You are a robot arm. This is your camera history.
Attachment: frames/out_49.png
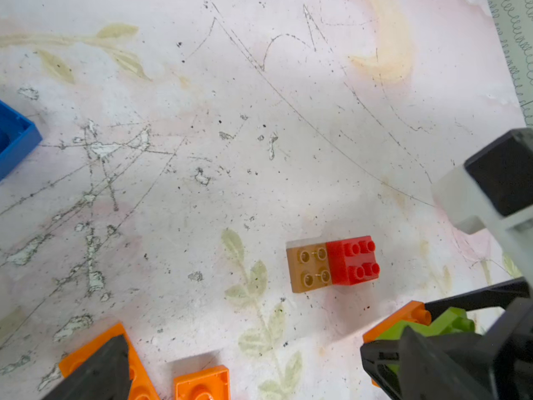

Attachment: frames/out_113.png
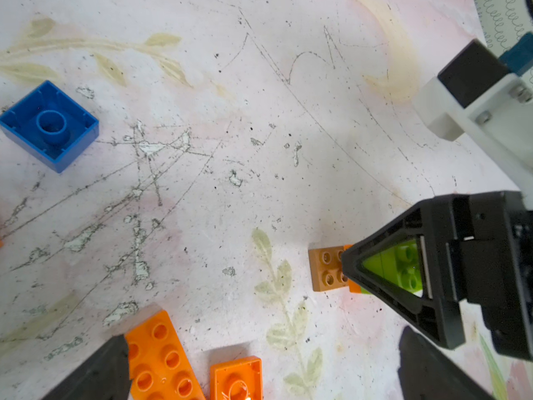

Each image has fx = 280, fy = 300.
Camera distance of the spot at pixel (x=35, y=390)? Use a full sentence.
In this image, the depth of the spot at pixel (x=35, y=390) is roughly 14.1 cm.
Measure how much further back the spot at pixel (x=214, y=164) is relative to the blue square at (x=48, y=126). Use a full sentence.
From the viewpoint, the spot at pixel (x=214, y=164) is farther than the blue square at (x=48, y=126) by approximately 5.9 cm.
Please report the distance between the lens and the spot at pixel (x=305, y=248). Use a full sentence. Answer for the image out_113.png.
The photo places the spot at pixel (x=305, y=248) at a depth of 23.8 cm.
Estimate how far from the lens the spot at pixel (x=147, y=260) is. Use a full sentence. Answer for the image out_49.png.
Looking through the camera, the spot at pixel (x=147, y=260) is about 17.9 cm away.
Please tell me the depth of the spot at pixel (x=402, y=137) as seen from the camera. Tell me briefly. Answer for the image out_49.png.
The depth of the spot at pixel (x=402, y=137) is 32.1 cm.
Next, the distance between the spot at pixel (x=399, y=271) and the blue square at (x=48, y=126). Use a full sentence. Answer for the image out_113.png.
As the crow flies, the spot at pixel (x=399, y=271) to the blue square at (x=48, y=126) is 21.9 cm.
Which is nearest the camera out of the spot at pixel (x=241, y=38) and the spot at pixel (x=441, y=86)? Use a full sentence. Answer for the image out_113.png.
Between the spot at pixel (x=241, y=38) and the spot at pixel (x=441, y=86), the lens is nearest to the spot at pixel (x=441, y=86).
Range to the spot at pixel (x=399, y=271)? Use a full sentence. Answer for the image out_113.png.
The distance from the camera to the spot at pixel (x=399, y=271) comes out to 17.8 cm.
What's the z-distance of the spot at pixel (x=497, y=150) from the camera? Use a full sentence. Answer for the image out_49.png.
Seen from the camera, the spot at pixel (x=497, y=150) lies at a depth of 13.2 cm.
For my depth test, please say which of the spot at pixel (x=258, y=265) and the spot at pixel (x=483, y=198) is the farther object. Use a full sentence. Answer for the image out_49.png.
Between the spot at pixel (x=258, y=265) and the spot at pixel (x=483, y=198), the one lying at greater depth is the spot at pixel (x=258, y=265).
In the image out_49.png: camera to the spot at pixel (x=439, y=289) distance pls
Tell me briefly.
The spot at pixel (x=439, y=289) sits 29.9 cm from the camera.
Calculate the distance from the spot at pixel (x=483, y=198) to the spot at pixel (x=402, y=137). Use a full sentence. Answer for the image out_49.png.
The spot at pixel (x=483, y=198) and the spot at pixel (x=402, y=137) sit about 20.1 cm from each other.
